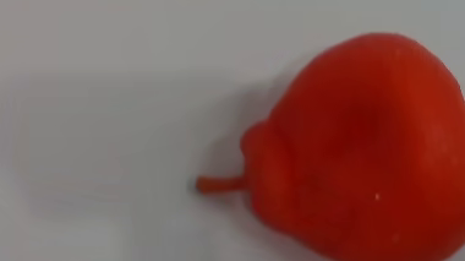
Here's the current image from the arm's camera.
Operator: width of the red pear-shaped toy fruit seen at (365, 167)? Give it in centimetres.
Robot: Something like 8.0 cm.
